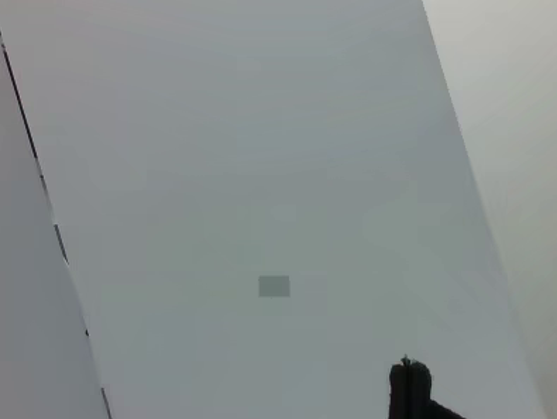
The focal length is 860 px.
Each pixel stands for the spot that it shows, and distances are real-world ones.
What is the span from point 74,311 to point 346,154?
30.8 centimetres

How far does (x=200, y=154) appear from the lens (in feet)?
2.706

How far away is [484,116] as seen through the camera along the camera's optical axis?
1.847 meters

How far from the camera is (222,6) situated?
2.699 feet

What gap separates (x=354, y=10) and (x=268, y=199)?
0.189 m

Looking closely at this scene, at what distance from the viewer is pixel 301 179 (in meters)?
0.808

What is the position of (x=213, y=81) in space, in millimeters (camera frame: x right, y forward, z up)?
(-62, 823, 122)

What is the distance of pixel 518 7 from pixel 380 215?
1158mm

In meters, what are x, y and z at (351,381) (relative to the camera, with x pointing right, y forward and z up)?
(0.068, 0.800, -0.161)

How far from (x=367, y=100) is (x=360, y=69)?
0.096 ft

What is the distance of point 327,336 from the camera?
804 millimetres

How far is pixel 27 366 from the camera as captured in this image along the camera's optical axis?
29.50 inches

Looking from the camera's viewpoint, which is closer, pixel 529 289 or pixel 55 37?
pixel 55 37

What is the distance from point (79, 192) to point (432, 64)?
358 millimetres

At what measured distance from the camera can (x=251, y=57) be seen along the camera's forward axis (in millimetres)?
818

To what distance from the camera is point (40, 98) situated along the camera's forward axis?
0.854m

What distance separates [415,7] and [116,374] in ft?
1.474

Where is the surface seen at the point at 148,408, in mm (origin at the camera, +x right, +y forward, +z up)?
(-128, 836, -197)

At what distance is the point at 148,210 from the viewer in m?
0.833

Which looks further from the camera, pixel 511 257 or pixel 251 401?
pixel 511 257

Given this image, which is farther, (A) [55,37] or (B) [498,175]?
(B) [498,175]
